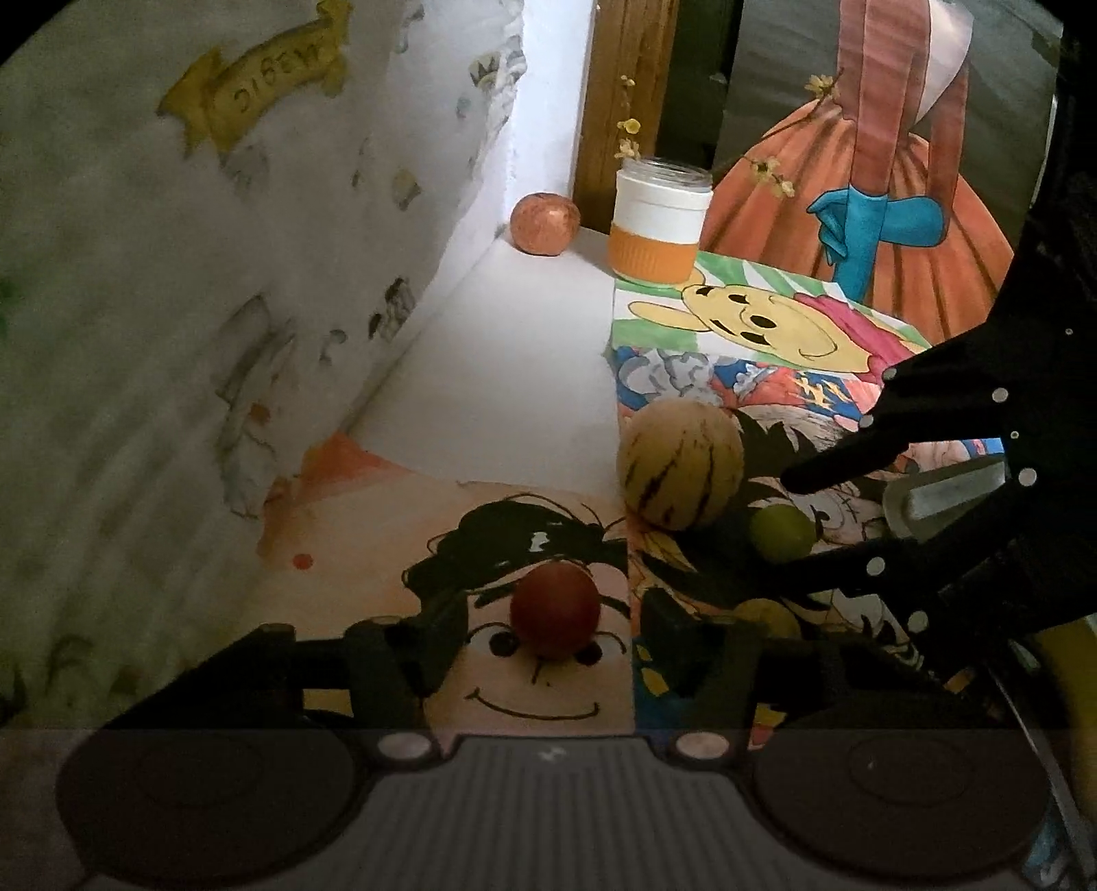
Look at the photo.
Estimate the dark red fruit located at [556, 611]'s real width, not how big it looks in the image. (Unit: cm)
around 3.0 cm
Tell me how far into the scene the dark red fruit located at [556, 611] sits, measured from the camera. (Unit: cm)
around 15.0 cm
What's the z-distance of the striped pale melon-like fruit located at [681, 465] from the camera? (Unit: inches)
around 7.3 in
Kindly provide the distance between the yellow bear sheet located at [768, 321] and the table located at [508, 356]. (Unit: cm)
around 24.9 cm
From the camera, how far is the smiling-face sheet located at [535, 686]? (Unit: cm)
around 15.2 cm
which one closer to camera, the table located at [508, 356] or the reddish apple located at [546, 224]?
the table
